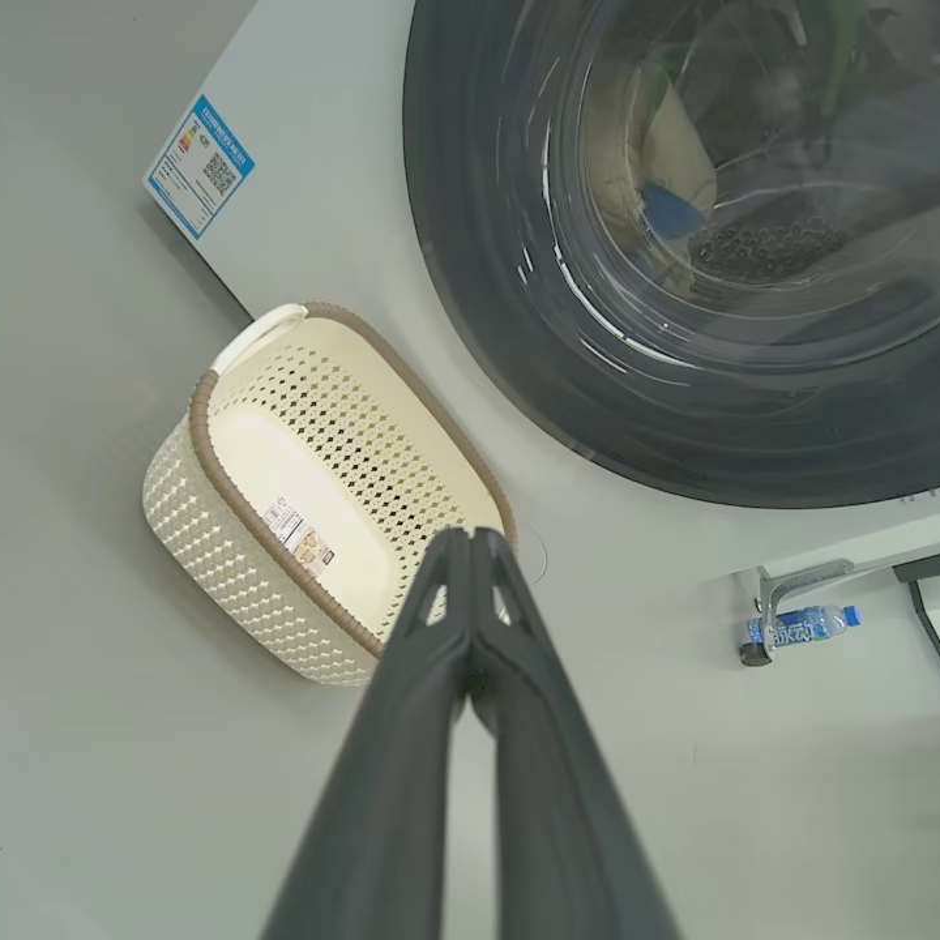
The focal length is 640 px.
Please work out how wide the blue-and-white sticker is. No need to be exact. About 7 centimetres
Distance from camera: which is greater, the washing machine or the basket? The basket
